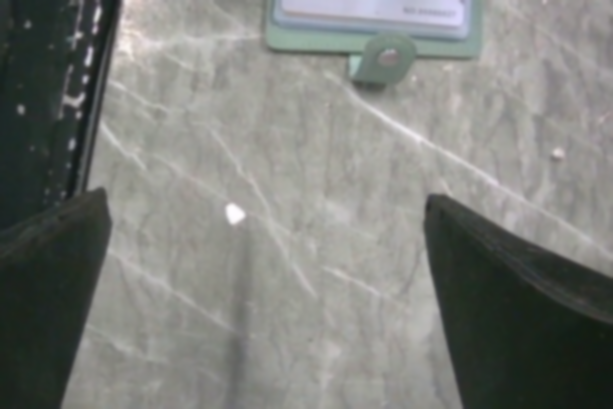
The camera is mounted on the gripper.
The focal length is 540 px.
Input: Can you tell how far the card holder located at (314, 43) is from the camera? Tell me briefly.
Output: 10.2 in, roughly.
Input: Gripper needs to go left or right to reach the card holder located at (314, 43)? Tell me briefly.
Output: Should be right.
